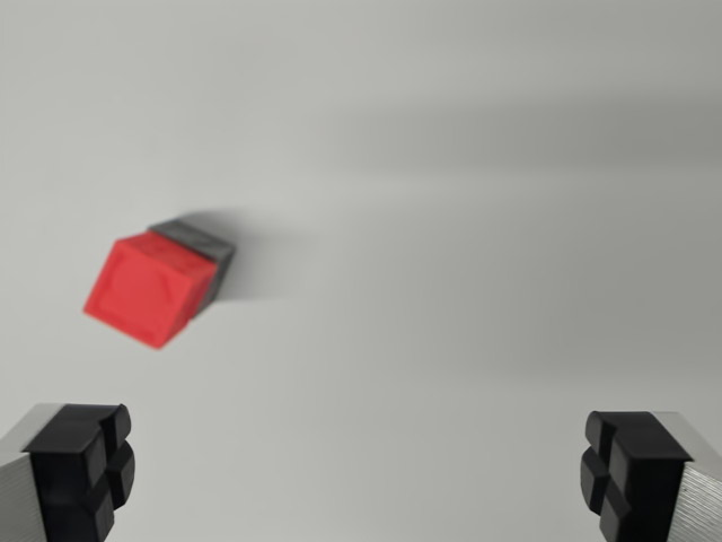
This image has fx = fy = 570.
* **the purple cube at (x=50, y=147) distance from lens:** Not in this picture
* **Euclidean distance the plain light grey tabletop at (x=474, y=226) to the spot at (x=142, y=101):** 10.9 inches
